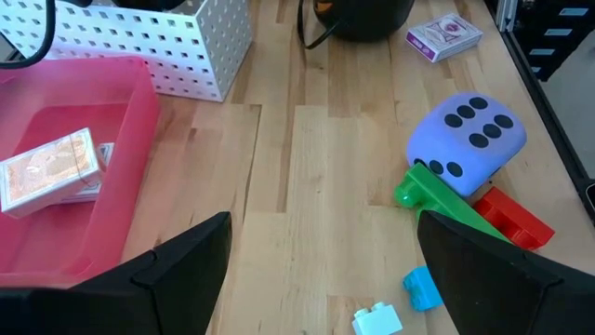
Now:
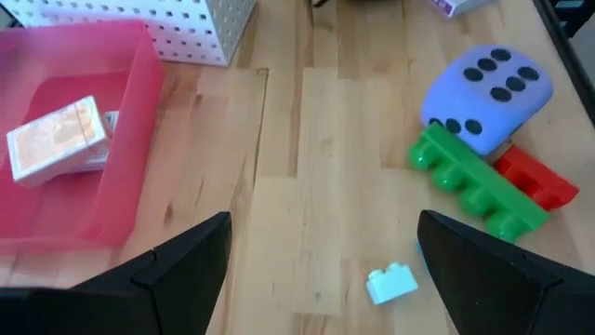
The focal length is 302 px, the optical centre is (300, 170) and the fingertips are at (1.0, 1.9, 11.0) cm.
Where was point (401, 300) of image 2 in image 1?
out of view
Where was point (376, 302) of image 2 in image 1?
out of view
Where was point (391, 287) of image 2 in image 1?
[376, 326]
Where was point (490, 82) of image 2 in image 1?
[468, 128]
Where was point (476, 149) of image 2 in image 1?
[458, 190]
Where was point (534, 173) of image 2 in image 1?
[512, 214]
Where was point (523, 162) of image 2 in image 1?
[503, 203]
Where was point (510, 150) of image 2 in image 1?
[490, 191]
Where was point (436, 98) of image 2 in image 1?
[420, 140]
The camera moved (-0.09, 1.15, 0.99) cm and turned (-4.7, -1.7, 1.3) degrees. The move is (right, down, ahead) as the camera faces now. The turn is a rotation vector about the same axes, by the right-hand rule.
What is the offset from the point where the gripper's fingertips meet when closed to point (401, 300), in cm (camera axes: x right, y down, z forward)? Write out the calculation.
In image 1: out of view, so can't triangulate
Depth by eye ≈ 25.6 cm
Right of the camera ≈ 8.7 cm
Down from the camera ≈ 11.2 cm
From the fingertips = (right, down, depth) − fingertips = (8.7, 11.2, 25.6) − (1.0, 1.9, 11.0) = (7.7, 9.3, 14.6) cm
Would the fingertips close on that exact spot? no
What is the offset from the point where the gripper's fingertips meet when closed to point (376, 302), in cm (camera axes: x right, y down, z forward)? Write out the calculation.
In image 1: out of view, so can't triangulate
Depth by eye ≈ 24.0 cm
Right of the camera ≈ 6.2 cm
Down from the camera ≈ 10.6 cm
From the fingertips = (right, down, depth) − fingertips = (6.2, 10.6, 24.0) − (1.0, 1.9, 11.0) = (5.2, 8.7, 13.0) cm
Would the fingertips close on that exact spot? no
